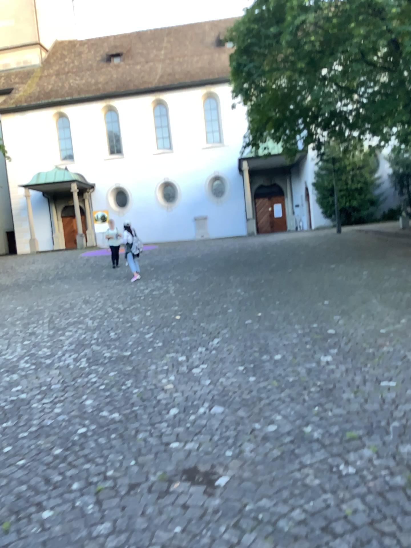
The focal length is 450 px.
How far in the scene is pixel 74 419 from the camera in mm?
3639

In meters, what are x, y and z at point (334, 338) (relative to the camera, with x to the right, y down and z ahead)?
(1.43, 0.78, 4.99)

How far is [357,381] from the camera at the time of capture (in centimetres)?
378

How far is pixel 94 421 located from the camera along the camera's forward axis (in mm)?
3562

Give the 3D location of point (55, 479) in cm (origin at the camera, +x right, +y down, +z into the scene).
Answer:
(-91, 129, 275)

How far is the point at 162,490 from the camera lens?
2.53 meters

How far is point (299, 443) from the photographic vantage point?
114 inches

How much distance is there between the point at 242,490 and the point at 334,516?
1.70 ft

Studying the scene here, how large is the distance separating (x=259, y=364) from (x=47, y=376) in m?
2.19

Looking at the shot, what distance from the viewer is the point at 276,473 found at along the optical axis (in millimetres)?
2586

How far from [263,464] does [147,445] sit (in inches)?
33.1

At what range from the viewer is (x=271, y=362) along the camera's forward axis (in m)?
4.50

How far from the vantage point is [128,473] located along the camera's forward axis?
9.02 ft

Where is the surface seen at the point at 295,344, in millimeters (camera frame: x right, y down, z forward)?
(993, 838, 4941)

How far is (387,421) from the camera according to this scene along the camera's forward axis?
10.0 ft
